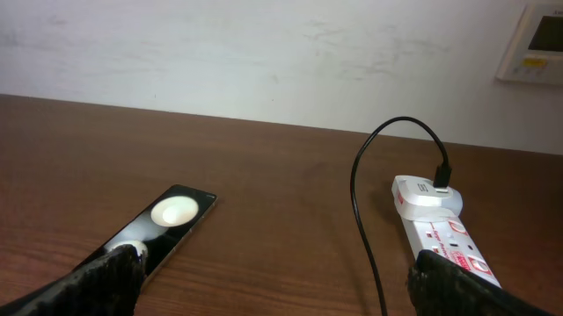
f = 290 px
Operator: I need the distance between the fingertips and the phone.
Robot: 27.3 centimetres
